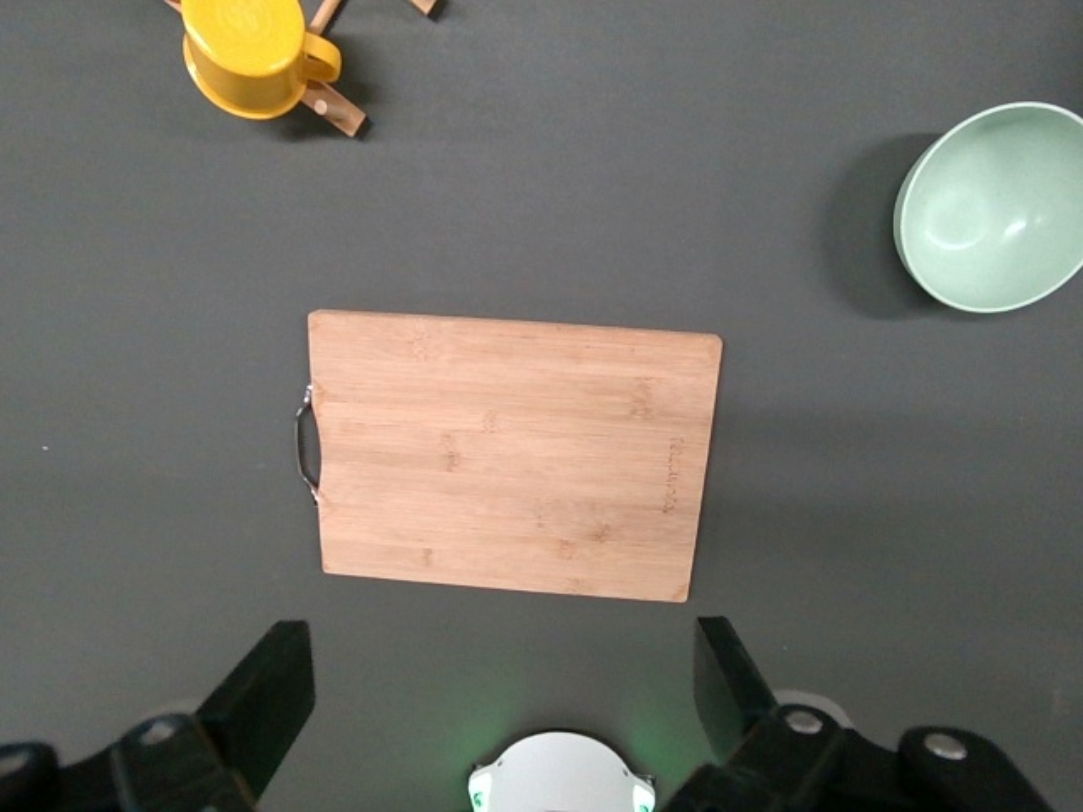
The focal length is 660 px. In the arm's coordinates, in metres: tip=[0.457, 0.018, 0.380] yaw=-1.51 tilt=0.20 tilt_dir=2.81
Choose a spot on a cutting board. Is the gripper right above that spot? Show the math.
Cutting board: pixel (501, 455)
Where the gripper would land: (567, 365)
Gap right in the image ≈ -0.057 m
Gap up in the image ≈ -0.078 m
Image right, in the arm's axes = (cos(yaw), sin(yaw)) = (cos(-1.51), sin(-1.51)) = (0.061, -0.998)
Image up, in the arm's axes = (-sin(yaw), cos(yaw)) = (0.998, 0.061)
Move = gap right · image right + gap up · image up = -0.057 · (0.061, -0.998) + (-0.078) · (0.998, 0.061) = (-0.081, 0.052) m
Target = tip + move = (0.457, 0.018) + (-0.081, 0.052) = (0.376, 0.070) m
Length of the move = √((-0.081)² + 0.052²) = 0.096 m
Lined up (within 0.02 m)? 0.096 ≥ 0.02, so no
